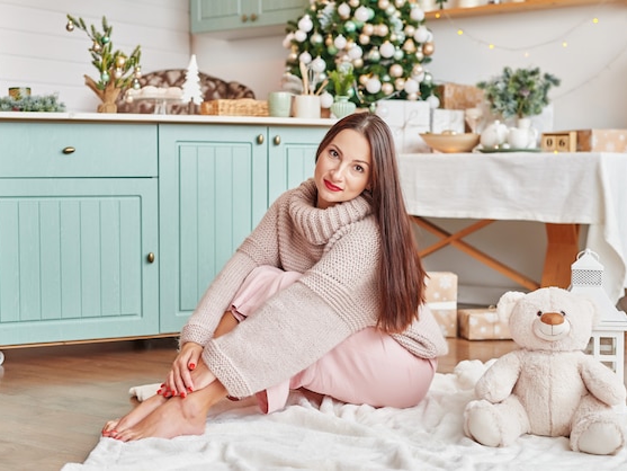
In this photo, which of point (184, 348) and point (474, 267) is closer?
point (184, 348)

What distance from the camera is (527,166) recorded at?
145 inches

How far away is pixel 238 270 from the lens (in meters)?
2.41

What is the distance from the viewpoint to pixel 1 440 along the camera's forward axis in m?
2.18

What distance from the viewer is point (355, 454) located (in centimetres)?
199

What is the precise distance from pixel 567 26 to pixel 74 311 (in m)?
2.48

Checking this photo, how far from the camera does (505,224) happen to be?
441 centimetres

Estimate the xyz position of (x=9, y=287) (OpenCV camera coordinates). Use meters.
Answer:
(-0.95, 0.16, 3.00)

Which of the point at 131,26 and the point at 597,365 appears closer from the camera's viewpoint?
the point at 597,365

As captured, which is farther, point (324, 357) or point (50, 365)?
point (50, 365)

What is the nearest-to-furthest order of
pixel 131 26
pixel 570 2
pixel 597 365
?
1. pixel 597 365
2. pixel 570 2
3. pixel 131 26

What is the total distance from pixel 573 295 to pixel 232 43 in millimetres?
3488

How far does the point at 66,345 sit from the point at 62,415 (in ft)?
3.33

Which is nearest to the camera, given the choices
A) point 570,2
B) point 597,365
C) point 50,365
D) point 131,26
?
point 597,365

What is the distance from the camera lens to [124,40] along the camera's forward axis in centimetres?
503

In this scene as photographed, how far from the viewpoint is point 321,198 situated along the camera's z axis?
2369 millimetres

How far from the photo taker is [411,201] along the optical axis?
13.0ft

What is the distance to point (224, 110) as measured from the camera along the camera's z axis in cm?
340

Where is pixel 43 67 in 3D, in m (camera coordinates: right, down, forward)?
(-1.30, -0.81, 4.63)

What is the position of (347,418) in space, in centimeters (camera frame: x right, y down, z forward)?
(8, 43, 227)

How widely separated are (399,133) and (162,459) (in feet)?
8.47

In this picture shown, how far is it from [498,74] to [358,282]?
2.41m

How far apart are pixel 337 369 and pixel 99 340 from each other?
1.11m
